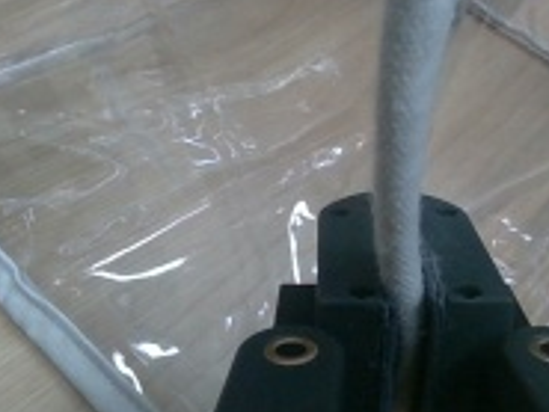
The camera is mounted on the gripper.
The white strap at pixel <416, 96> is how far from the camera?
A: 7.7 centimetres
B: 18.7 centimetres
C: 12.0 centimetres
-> A
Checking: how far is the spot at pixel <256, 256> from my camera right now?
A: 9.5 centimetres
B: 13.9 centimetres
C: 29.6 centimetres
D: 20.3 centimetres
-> D
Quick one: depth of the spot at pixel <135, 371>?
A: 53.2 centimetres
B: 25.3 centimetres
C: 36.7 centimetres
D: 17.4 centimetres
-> D
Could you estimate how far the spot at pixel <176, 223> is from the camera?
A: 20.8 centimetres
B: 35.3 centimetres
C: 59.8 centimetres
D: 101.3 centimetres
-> A
